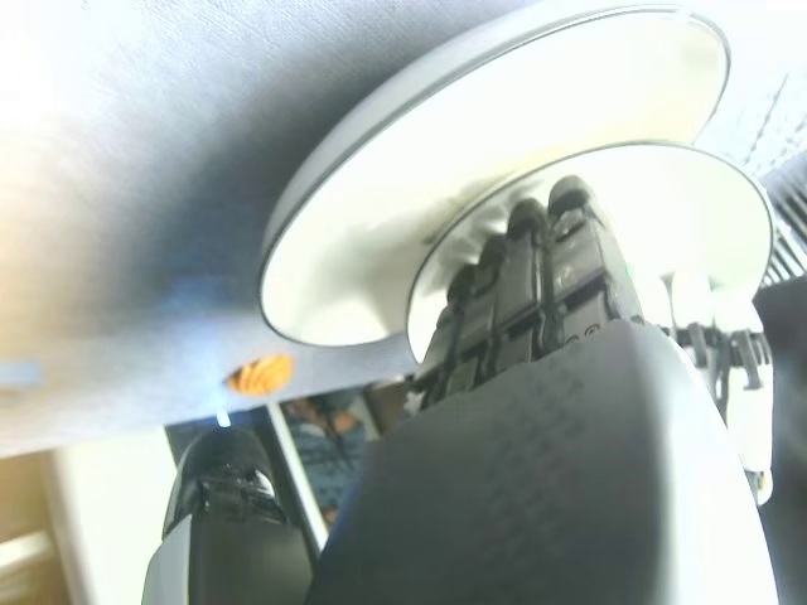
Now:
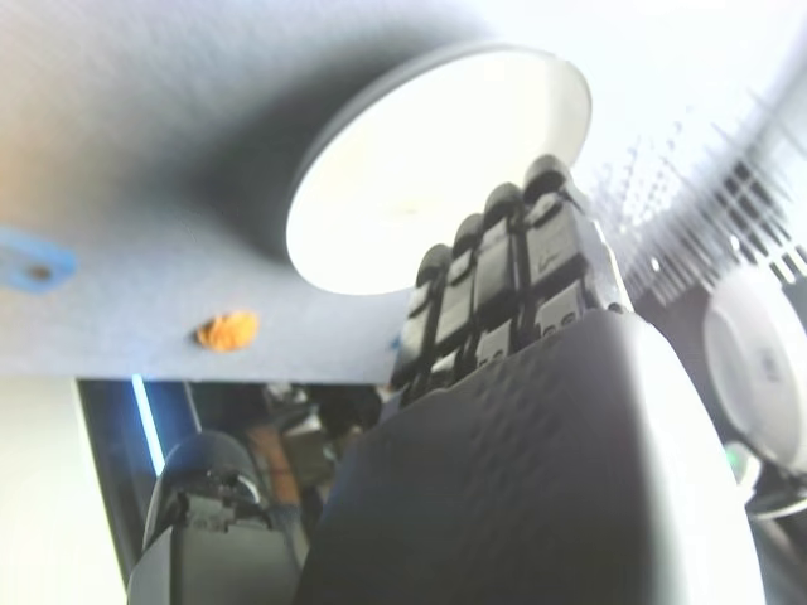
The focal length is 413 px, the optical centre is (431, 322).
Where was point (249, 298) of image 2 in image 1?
[273, 344]
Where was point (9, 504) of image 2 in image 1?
[111, 508]
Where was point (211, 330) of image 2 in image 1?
[240, 379]
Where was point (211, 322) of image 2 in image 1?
[239, 371]
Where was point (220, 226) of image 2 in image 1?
[203, 300]
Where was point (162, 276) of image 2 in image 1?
[158, 354]
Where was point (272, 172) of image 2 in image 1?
[244, 237]
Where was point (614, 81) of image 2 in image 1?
[755, 5]
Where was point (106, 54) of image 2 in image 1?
out of view
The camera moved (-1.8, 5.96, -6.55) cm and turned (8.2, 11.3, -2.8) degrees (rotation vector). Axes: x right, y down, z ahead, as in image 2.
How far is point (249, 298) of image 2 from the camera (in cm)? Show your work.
Same point in image 1: (273, 344)
Lens distortion: small
With the camera's turn undone = (273, 344) rotated by (-8.2, -11.3, 2.8) degrees = (164, 399)
Parallax in y = 399 − 298 = 101 px
Pixels from centre = 399 − 322 = 77 px
Depth = (focal length × move down − pixels from centre × move ahead) ÷ parallax = (413 × 5.96 − 77 × (-6.55)) ÷ 101 = (2461.48 − (-504.35)) ÷ 101 = 2965.83 ÷ 101 = 29.4 cm
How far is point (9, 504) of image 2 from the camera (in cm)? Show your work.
Same point in image 1: (111, 508)
Lens distortion: too large to triangulate
Depth ≈ 41.5 cm
